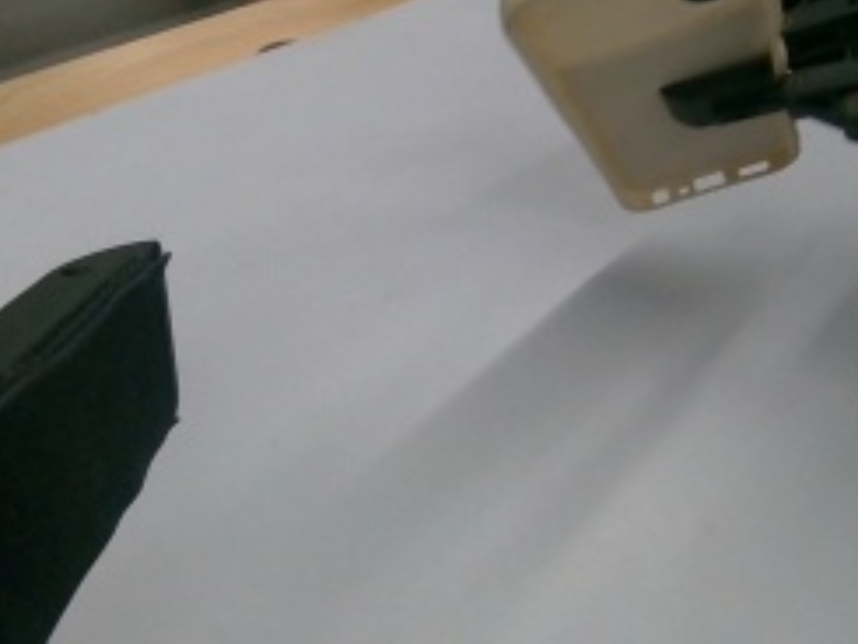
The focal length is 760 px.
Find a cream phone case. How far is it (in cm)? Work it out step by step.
Pixel: (646, 8)
Opposite edges: (555, 101), (778, 16)
Apparent size = sqrt((778 - 555)^2 + (101 - 16)^2) = 239 px
Physical size: about 8.0 cm
Depth = focal length * physical size / apparent size = 760 * 8.0 / 239 = 25.4 cm
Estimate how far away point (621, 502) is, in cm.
28.5
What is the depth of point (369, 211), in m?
0.40
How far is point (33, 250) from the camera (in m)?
0.35
